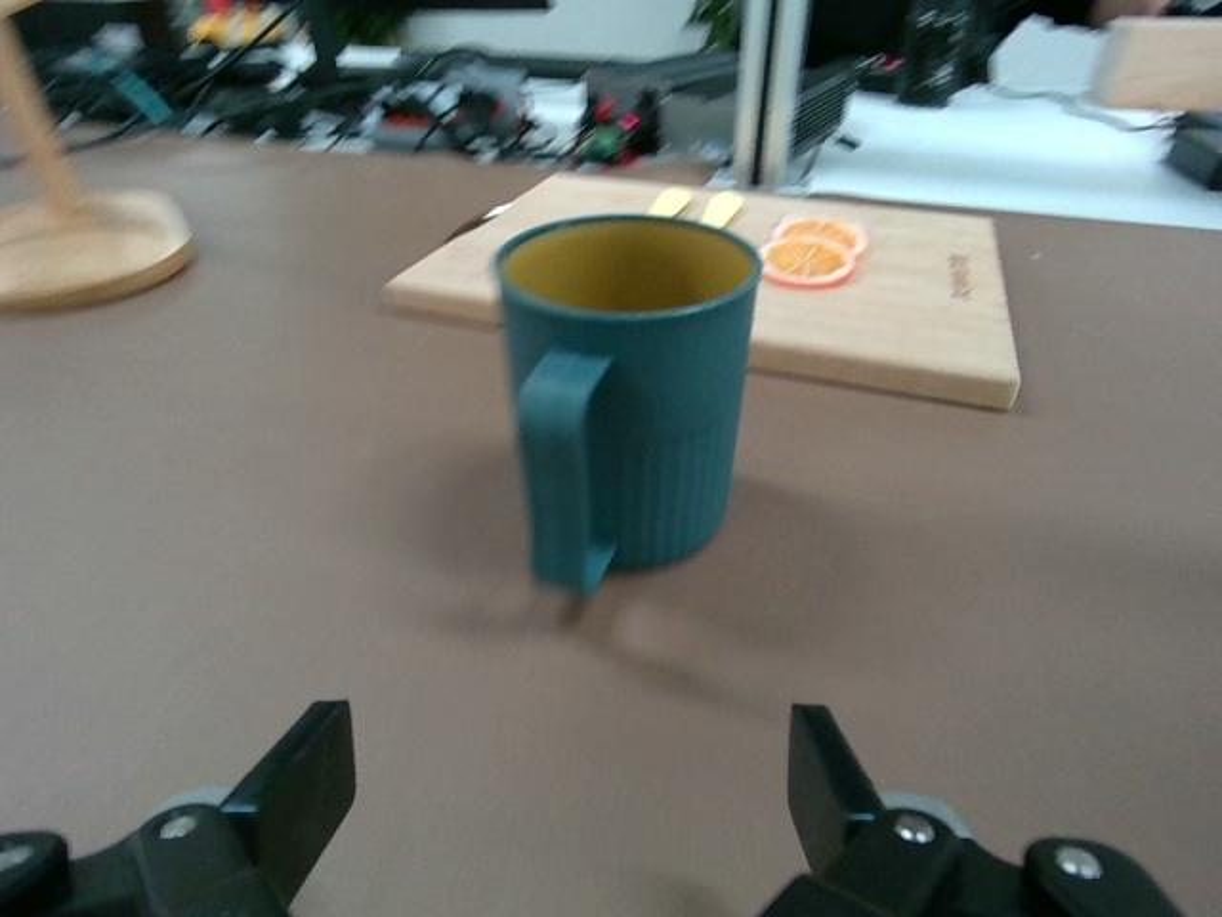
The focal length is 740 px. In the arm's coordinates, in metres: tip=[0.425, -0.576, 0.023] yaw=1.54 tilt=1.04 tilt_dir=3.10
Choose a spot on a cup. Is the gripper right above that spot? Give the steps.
Cup: pixel (625, 402)
Going straight down, the gripper lands at: (575, 823)
Error right in the image ≈ 0.013 m
Error up in the image ≈ 0.082 m
Image right, in the arm's axes = (cos(yaw), sin(yaw)) = (cos(1.54), sin(1.54)) = (0.031, 1.000)
Image up, in the arm's axes = (-sin(yaw), cos(yaw)) = (-1.000, 0.031)
Move = error right · image right + error up · image up = 0.013 · (0.031, 1.000) + 0.082 · (-1.000, 0.031) = (-0.082, 0.016) m
Target = tip + move = (0.425, -0.576) + (-0.082, 0.016) = (0.343, -0.560) m
Distance to move = √((-0.082)² + 0.016²) = 0.084 m
Lined up (within 0.02 m)? 0.084 ≥ 0.02, so no
